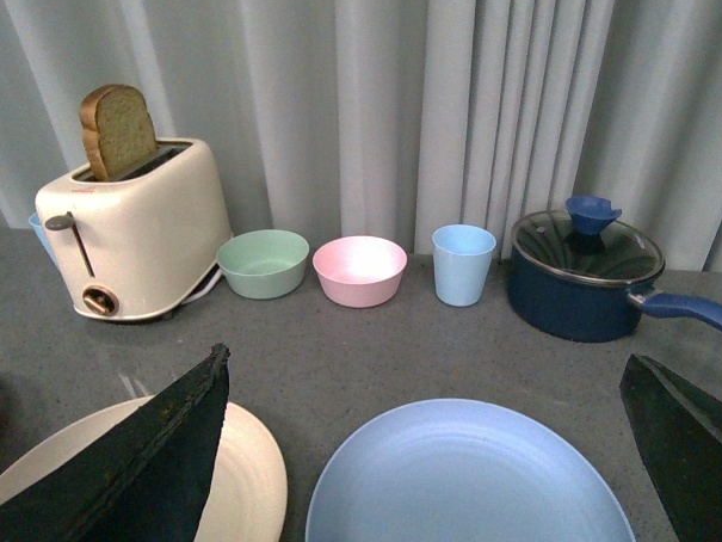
Say whether the arm needs to shift left or right to align with the dark blue lidded pot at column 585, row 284.
Answer:
right
Sideways, where's the cream plate at column 257, row 476 compared to the fingertips (cm)?
Answer:
left: 10.5cm
In the wrist cam, what up/down offset separates the end effector's pointing axis from the light blue plate at column 471, row 476 (cm)?
Answer:
down: 27.3cm
Please report the left/right offset of the light blue plate at column 471, row 476 from the gripper. Use cm.
Answer:
right: 6.4cm
How far is it, along the gripper's heading, from the fingertips to the cream plate at column 257, row 476 (cm)?
Answer:
15.7cm
